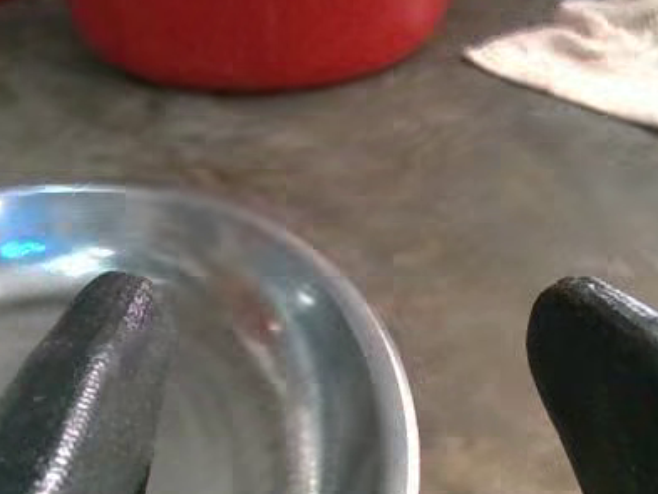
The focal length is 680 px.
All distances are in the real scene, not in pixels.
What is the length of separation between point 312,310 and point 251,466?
0.042m

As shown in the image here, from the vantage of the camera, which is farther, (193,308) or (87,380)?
(193,308)

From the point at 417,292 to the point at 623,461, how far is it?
0.147 metres

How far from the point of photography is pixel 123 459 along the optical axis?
0.070 meters

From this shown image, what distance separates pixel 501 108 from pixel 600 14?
0.134m

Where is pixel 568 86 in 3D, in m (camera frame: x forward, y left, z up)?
(0.358, -0.123, 0.083)

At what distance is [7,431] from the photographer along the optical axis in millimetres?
62

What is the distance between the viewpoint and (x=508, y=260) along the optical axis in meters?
0.243

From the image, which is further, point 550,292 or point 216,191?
point 216,191

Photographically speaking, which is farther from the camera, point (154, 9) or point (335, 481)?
point (154, 9)

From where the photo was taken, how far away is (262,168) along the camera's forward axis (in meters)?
0.290

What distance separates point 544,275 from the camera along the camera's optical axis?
9.33 inches

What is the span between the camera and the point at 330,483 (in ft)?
0.501

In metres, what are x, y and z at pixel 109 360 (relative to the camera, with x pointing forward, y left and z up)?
(0.072, 0.024, -0.012)

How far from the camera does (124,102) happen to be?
0.336 metres

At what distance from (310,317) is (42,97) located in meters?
0.235

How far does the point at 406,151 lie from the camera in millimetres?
305

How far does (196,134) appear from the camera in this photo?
0.313 meters

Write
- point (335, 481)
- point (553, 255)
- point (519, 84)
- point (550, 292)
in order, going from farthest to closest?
point (519, 84) > point (553, 255) > point (335, 481) > point (550, 292)

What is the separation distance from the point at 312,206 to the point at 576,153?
0.413ft

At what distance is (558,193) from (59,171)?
0.207 m

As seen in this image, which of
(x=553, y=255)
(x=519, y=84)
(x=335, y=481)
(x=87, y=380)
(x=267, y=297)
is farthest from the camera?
(x=519, y=84)

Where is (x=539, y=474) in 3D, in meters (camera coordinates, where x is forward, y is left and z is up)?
(0.171, -0.052, -0.056)
